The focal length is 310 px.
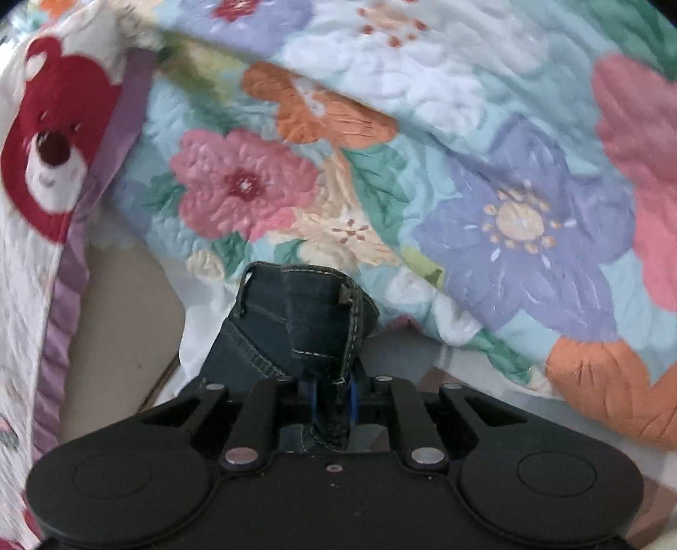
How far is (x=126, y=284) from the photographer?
33.0cm

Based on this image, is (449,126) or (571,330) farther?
(449,126)

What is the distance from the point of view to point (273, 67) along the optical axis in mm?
232

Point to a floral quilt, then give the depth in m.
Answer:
(487, 178), 0.162 m

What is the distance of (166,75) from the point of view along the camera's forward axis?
242mm

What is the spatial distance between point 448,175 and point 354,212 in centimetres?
12.4

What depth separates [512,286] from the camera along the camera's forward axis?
0.446 ft

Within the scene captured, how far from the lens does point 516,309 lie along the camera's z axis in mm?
131

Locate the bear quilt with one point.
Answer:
(50, 140)

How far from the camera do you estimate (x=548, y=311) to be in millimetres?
119

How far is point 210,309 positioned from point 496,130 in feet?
1.068

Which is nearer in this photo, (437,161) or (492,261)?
(492,261)

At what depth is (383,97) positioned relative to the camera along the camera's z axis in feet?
0.541

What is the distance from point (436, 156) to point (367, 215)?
0.073 metres

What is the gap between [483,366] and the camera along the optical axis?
150 mm

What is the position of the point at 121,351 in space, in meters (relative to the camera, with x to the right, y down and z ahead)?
(-0.282, 0.082, 0.345)

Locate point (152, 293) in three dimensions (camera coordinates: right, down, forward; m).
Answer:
(-0.230, 0.004, 0.352)

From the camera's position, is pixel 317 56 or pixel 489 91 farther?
pixel 317 56

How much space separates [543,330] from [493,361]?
34 millimetres
